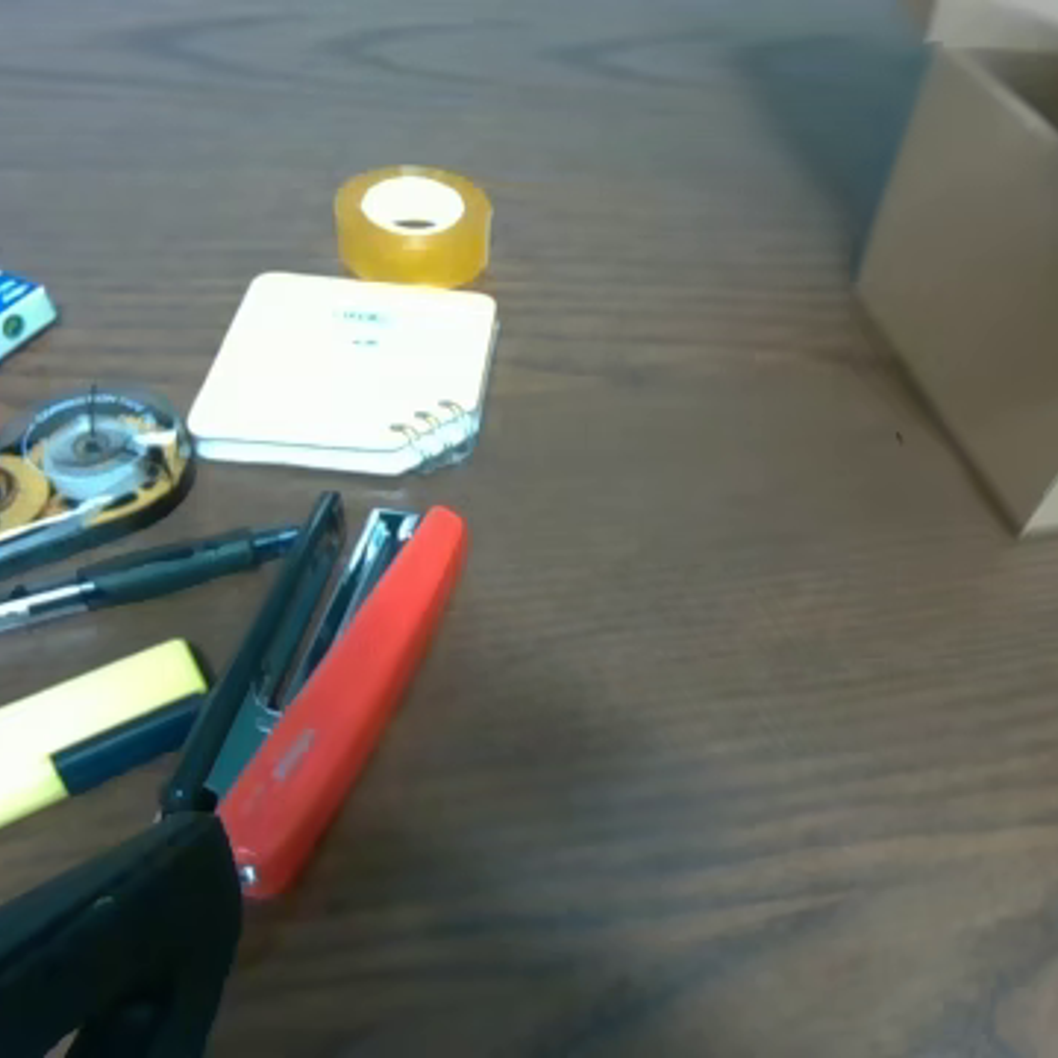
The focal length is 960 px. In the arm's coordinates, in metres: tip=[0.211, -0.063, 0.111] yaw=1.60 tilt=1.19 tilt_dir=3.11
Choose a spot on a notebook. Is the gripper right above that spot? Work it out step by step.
Notebook: at (345, 383)
Where the gripper would land: below the picture
Gap right in the picture ≈ -0.082 m
Gap up in the picture ≈ 0.185 m
Picture right, in the arm's axes = (cos(yaw), sin(yaw)) = (cos(1.60), sin(1.60)) = (-0.029, 1.000)
Picture up, in the arm's axes = (-sin(yaw), cos(yaw)) = (-1.000, -0.029)
Move = gap right × picture right + gap up × picture up = -0.082 × (-0.029, 1.000) + 0.185 × (-1.000, -0.029) = (-0.183, -0.087) m
New position = tip + move = (0.211, -0.063) + (-0.183, -0.087) = (0.028, -0.150) m
Length of the move = √((-0.183)² + (-0.087)²) = 0.203 m
Lined up (within 0.02 m)? 0.203 ≥ 0.02, so no
